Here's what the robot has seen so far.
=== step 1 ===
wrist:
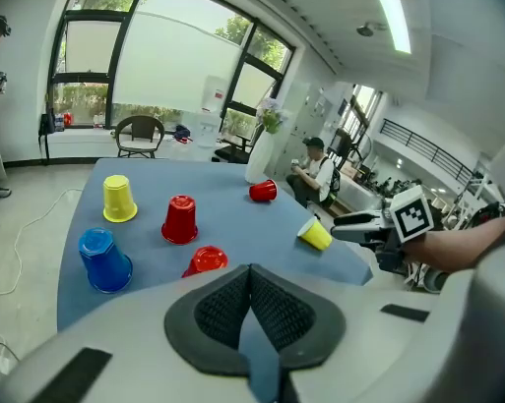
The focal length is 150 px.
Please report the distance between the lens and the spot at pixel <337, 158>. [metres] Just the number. 3.85
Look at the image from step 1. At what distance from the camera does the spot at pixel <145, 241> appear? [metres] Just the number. 0.24
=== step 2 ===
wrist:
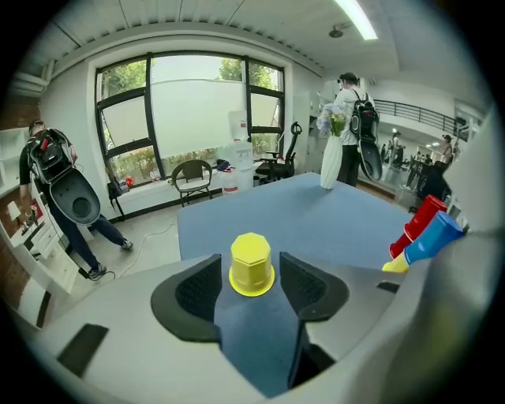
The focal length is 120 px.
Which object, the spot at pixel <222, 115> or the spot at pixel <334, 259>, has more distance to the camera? spot at pixel <222, 115>
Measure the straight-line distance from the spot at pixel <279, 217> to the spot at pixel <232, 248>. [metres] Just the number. 0.20
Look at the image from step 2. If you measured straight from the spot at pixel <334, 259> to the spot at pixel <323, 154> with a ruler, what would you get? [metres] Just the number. 3.04
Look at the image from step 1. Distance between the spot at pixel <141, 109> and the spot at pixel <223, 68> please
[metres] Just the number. 1.38
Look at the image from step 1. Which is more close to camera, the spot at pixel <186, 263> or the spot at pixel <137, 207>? spot at pixel <186, 263>
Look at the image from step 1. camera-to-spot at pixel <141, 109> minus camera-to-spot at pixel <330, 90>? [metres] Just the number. -1.16
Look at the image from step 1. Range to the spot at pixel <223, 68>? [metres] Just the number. 1.77
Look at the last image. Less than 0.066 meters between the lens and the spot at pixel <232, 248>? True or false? False.
